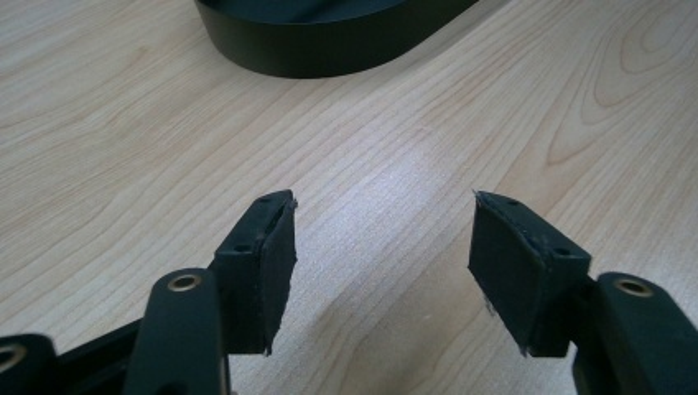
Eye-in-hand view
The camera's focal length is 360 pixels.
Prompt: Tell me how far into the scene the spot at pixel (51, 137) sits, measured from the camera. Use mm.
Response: Approx. 181 millimetres

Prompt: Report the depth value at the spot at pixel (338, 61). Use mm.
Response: Approx. 183 millimetres

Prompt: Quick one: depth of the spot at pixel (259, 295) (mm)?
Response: Approx. 72 millimetres

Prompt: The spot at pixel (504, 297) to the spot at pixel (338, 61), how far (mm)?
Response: Approx. 143 millimetres

